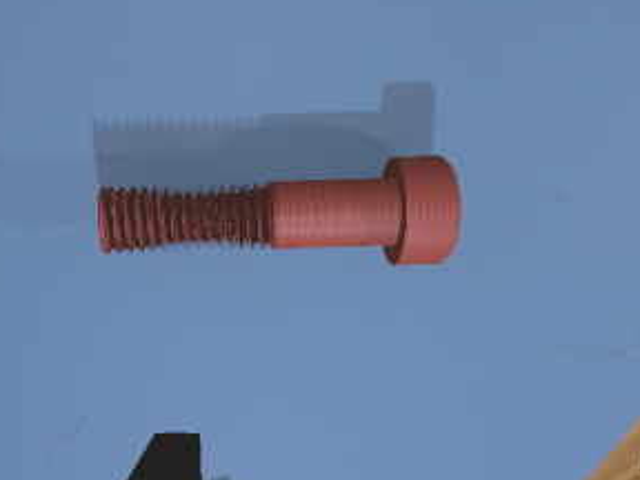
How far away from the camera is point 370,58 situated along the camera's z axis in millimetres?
222

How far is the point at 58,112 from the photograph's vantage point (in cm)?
21.1

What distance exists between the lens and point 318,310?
0.244 meters

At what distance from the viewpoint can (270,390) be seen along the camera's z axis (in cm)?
25.0

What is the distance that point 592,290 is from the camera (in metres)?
0.257

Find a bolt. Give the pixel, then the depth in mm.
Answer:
(298, 214), 207 mm
